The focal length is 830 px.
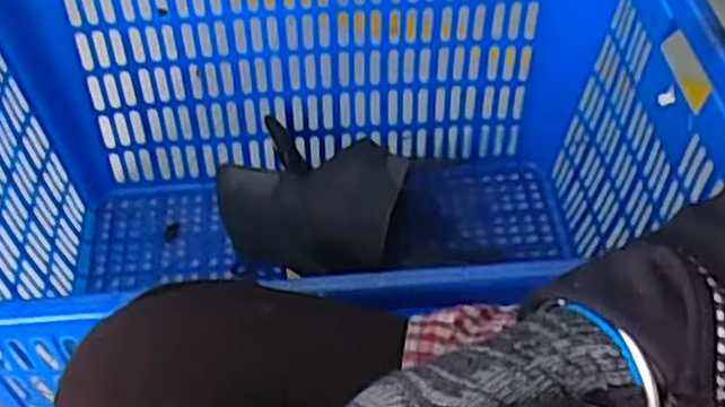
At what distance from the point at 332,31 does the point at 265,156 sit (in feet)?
0.672

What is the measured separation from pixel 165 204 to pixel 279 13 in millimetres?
311

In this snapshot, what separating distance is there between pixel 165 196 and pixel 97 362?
0.678 metres

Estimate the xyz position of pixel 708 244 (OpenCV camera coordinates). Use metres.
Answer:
(0.127, 0.015, 0.314)

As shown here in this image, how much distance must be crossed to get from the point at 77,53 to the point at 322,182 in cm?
33.9

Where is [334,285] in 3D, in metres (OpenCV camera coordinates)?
(-0.019, 0.056, 0.572)

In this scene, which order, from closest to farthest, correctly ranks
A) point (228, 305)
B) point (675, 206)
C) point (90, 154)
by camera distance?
point (228, 305) → point (675, 206) → point (90, 154)

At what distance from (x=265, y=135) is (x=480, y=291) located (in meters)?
0.577

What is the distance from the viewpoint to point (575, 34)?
102.7cm

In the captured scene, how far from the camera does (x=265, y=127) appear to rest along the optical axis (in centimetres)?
109.0

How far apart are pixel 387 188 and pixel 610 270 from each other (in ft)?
2.116

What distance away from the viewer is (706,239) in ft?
1.039

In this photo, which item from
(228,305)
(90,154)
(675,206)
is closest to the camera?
(228,305)

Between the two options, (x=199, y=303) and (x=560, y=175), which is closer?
(x=199, y=303)

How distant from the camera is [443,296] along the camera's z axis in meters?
0.585

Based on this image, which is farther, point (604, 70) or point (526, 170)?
point (526, 170)

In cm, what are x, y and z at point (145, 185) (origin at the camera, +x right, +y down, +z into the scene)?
(-29.8, -2.4, 112.9)

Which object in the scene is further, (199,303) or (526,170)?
(526,170)

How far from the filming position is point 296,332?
1.525ft

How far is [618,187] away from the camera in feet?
3.128

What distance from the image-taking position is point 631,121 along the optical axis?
2.982ft

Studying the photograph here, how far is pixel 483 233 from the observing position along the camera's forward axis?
42.91 inches

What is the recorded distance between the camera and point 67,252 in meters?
1.035
